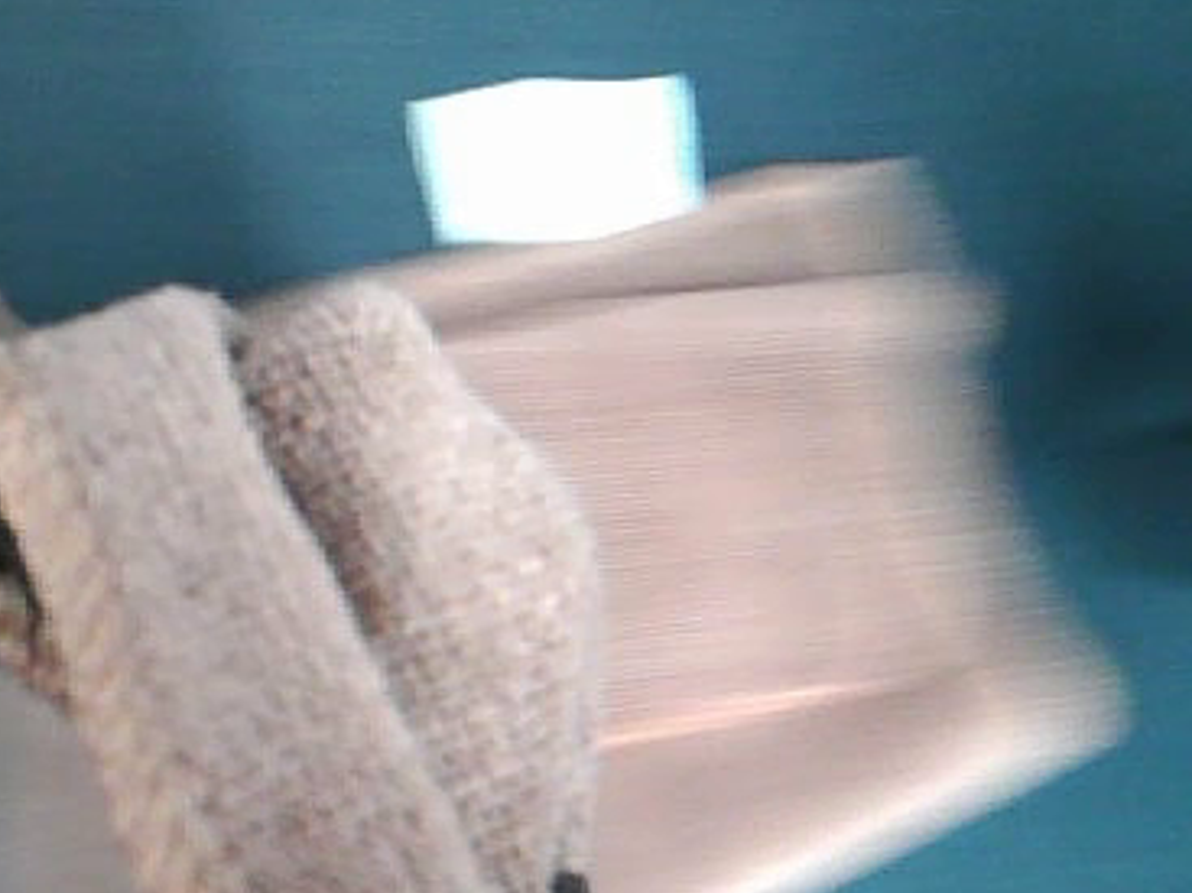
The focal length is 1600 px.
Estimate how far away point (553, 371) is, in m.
0.292
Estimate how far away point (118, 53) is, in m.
0.269
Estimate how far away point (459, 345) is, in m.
0.287
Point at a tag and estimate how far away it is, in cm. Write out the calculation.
Location: (553, 150)
Edge pixels: (553, 78), (557, 241)
Span in pixels = sqrt((557 - 553)^2 + (241 - 78)^2) = 163 px
Actual span ≈ 3.0 cm
Depth = focal length * actual span / span in pixels = 1600 * 3.0 / 163 = 29.4 cm
